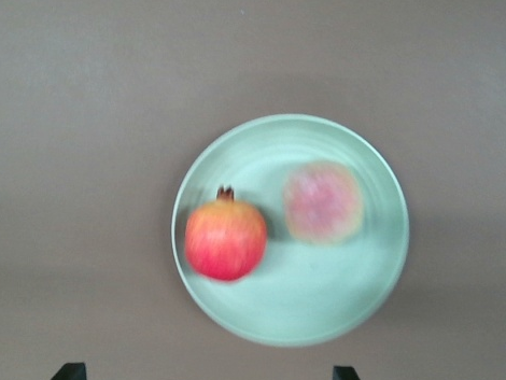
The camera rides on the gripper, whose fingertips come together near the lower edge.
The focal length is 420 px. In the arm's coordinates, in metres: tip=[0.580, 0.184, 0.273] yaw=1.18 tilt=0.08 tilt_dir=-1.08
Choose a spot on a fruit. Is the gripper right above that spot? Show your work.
Fruit: at (227, 227)
Spot straight below the gripper: (236, 255)
Gap right in the picture: about -0.007 m
Gap up in the picture: about 0.024 m
Picture right, in the arm's axes = (cos(yaw), sin(yaw)) = (cos(1.18), sin(1.18)) = (0.381, 0.925)
Picture up, in the arm's axes = (-sin(yaw), cos(yaw)) = (-0.925, 0.381)
Move = gap right * picture right + gap up * picture up = -0.007 * (0.381, 0.925) + 0.024 * (-0.925, 0.381) = (-0.025, 0.003) m
Goal = tip + move = (0.580, 0.184) + (-0.025, 0.003) = (0.555, 0.187) m
Distance to move = sqrt((-0.025)^2 + 0.003^2) = 0.025 m
Lined up (within 0.02 m)? 0.025 >= 0.02, so no
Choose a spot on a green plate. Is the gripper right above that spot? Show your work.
Green plate: at (308, 294)
Spot straight below the gripper: (236, 255)
Gap right in the picture: about 0.070 m
Gap up in the picture: about -0.061 m
Picture right, in the arm's axes = (cos(yaw), sin(yaw)) = (cos(1.18), sin(1.18)) = (0.381, 0.925)
Picture up, in the arm's axes = (-sin(yaw), cos(yaw)) = (-0.925, 0.381)
Move = gap right * picture right + gap up * picture up = 0.070 * (0.381, 0.925) + (-0.061) * (-0.925, 0.381) = (0.083, 0.042) m
Goal = tip + move = (0.580, 0.184) + (0.083, 0.042) = (0.663, 0.226) m
Distance to move = sqrt(0.083^2 + 0.042^2) = 0.093 m
Lined up (within 0.02 m)? 0.093 >= 0.02, so no
